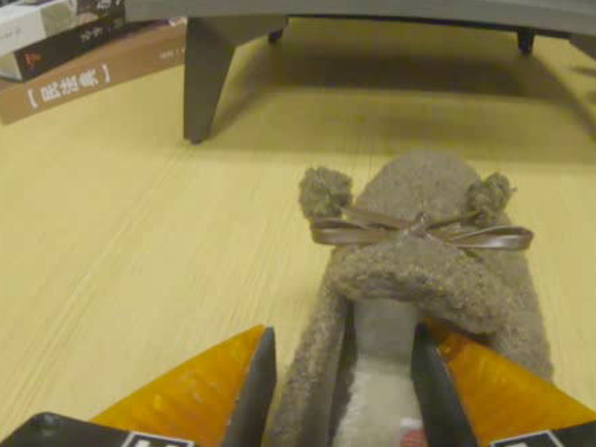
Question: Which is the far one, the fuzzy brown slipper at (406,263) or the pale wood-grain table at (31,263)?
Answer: The pale wood-grain table

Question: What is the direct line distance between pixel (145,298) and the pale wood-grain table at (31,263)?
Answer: Approx. 8.7 cm

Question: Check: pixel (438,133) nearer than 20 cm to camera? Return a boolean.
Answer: False

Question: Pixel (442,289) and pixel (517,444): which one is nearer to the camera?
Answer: Pixel (517,444)

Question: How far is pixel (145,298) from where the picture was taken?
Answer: Approx. 20.9 cm

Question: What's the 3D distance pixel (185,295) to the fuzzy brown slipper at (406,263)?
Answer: Approx. 12.2 cm

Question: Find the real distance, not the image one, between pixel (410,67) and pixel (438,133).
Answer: Approx. 13.6 cm

